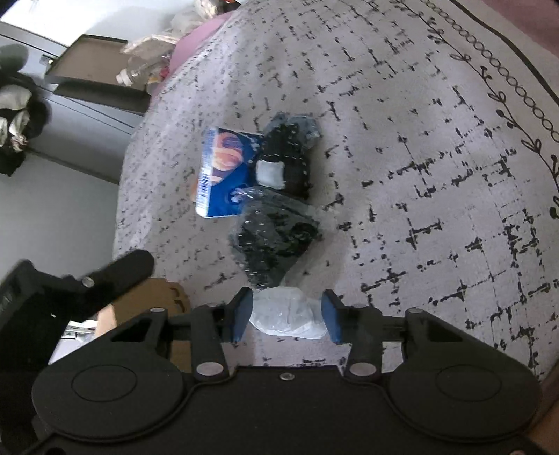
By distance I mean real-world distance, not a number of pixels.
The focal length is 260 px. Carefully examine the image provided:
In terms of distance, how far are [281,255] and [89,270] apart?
146.8 cm

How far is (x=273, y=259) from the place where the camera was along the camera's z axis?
0.186 metres

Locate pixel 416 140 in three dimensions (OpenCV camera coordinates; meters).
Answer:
(0.089, -0.063, 0.157)

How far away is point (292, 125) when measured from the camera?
18.6 cm

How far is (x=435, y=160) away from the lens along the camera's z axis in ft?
0.483

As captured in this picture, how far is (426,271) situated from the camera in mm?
138

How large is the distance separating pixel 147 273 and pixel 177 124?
0.399 metres

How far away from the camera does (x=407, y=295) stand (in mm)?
141

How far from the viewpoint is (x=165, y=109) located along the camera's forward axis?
0.481 m

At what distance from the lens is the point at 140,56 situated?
1.971ft

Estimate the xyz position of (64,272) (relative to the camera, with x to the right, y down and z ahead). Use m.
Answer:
(-1.181, 0.219, 1.002)

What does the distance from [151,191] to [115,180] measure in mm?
1391

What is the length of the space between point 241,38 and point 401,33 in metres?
0.292

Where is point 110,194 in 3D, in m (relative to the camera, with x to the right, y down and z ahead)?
(-1.156, -0.244, 1.425)

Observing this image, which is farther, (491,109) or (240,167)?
(240,167)

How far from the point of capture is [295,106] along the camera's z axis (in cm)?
22.7

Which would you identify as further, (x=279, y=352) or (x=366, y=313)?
(x=279, y=352)

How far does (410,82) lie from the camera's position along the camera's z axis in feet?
0.544

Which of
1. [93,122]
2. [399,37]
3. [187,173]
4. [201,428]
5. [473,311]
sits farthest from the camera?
[93,122]

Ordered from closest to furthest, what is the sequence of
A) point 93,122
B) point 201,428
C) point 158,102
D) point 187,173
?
point 201,428, point 187,173, point 158,102, point 93,122

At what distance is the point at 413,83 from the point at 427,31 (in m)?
0.070

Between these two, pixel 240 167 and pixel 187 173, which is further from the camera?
pixel 187 173

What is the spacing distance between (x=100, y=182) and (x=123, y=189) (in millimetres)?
1205
